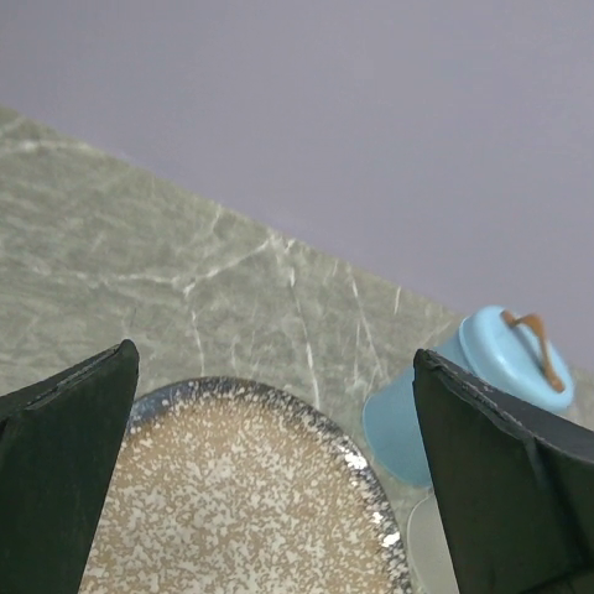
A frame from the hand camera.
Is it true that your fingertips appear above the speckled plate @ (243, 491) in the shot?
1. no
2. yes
2
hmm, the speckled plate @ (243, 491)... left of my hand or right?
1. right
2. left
2
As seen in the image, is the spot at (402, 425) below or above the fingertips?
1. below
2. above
1
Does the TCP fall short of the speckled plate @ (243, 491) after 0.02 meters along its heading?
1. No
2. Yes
2
